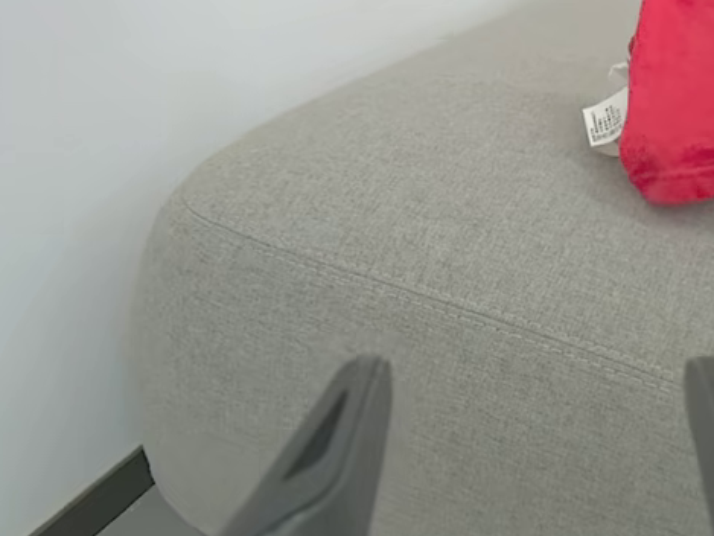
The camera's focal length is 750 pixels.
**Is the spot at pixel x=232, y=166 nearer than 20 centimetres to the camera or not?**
No.

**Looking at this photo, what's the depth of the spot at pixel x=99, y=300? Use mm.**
Estimated at 569 millimetres.

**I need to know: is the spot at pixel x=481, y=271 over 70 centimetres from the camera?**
No.

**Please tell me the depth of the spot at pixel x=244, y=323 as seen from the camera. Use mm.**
The camera is 389 millimetres from the spot at pixel x=244, y=323.

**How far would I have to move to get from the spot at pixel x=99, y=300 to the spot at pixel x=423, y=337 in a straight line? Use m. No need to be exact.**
Best guess: 0.30 metres.

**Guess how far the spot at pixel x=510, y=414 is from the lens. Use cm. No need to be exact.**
The spot at pixel x=510, y=414 sits about 32 centimetres away.

